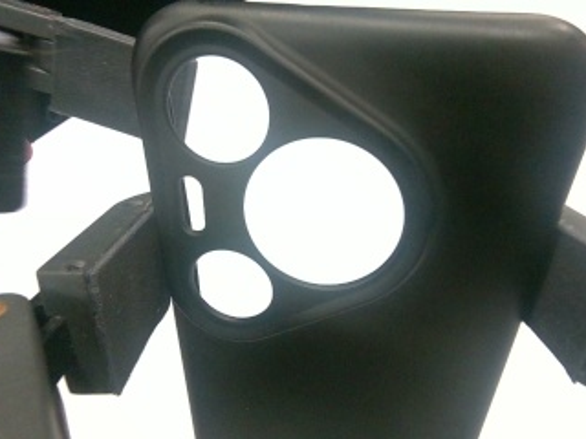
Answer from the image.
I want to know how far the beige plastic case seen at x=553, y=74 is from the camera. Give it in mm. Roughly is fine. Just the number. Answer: beige plastic case not visible
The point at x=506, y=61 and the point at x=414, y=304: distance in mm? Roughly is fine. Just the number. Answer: 48
